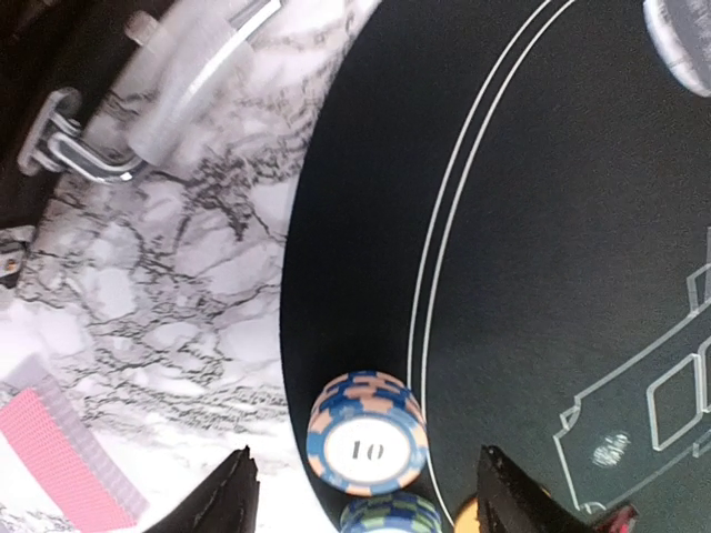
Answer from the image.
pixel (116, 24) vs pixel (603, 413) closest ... pixel (116, 24)
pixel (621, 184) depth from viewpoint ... 11.3 cm
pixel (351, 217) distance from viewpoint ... 11.9 cm
